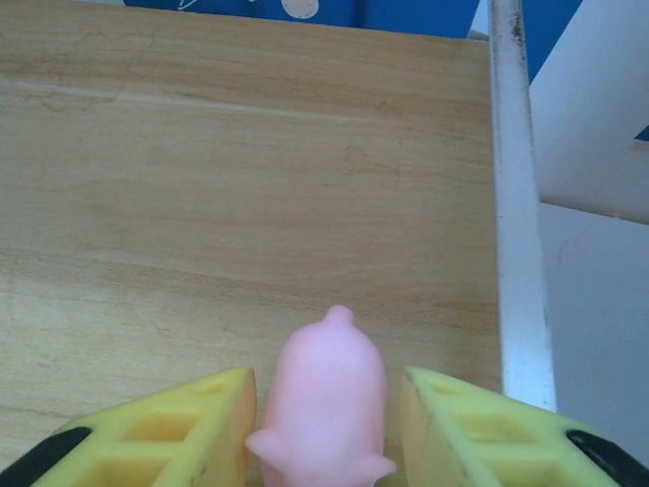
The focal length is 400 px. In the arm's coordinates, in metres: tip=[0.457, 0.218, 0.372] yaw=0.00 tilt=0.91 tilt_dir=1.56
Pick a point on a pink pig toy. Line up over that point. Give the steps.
Pink pig toy: pixel (318, 438)
Spot straight below the gripper: (328, 386)
Gap right in the image: about -0.002 m
Gap up in the image: about -0.011 m
Image right, in the arm's axes = (cos(yaw), sin(yaw)) = (cos(0.00), sin(0.00)) = (1.000, 0.000)
Image up, in the arm's axes = (-sin(yaw), cos(yaw)) = (0.000, 1.000)
Move = gap right * image right + gap up * image up = -0.002 * (1.000, 0.000) + (-0.011) * (0.000, 1.000) = (-0.002, -0.011) m
New position = tip + move = (0.457, 0.218) + (-0.002, -0.011) = (0.455, 0.207) m
Length of the move = sqrt((-0.002)^2 + (-0.011)^2) = 0.011 m
Lined up before moving (within 0.02 m)? 0.011 < 0.02, so yes
